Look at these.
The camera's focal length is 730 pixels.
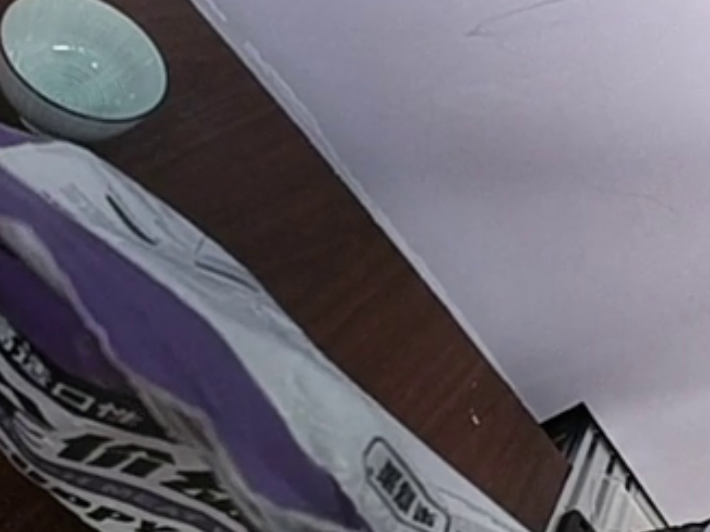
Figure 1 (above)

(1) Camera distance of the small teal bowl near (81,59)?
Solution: 441mm
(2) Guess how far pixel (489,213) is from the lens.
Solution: 636mm
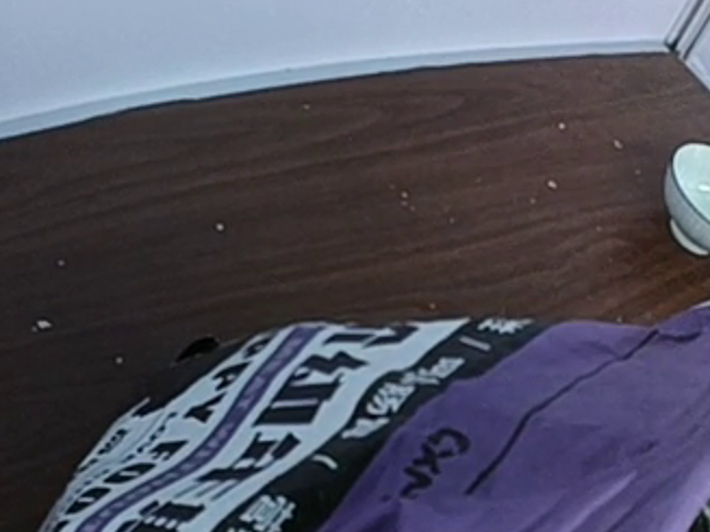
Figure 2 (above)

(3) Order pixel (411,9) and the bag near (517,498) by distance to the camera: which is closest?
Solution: the bag near (517,498)
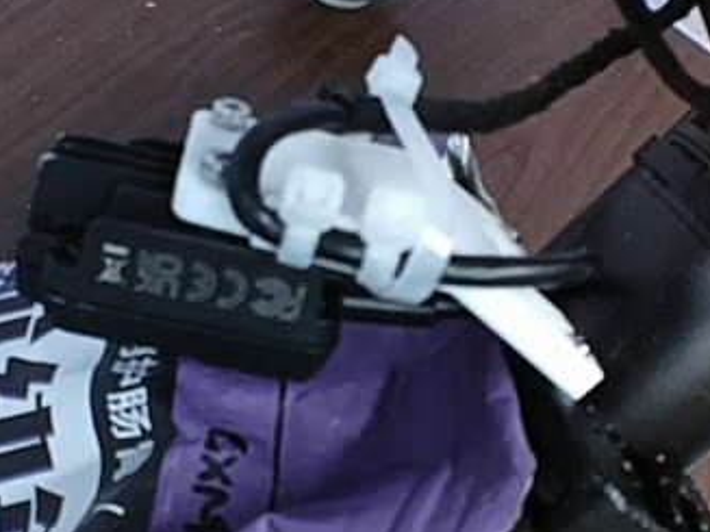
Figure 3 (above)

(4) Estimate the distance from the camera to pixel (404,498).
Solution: 92mm
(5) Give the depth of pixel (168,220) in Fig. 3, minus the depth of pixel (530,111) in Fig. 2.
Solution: -557mm
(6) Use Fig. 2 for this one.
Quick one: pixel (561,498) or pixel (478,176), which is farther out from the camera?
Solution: pixel (478,176)
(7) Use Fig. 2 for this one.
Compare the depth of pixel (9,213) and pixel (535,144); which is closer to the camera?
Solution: pixel (9,213)
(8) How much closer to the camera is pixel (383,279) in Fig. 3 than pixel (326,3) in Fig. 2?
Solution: 495mm
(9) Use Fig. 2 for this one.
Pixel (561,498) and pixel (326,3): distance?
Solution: 569mm
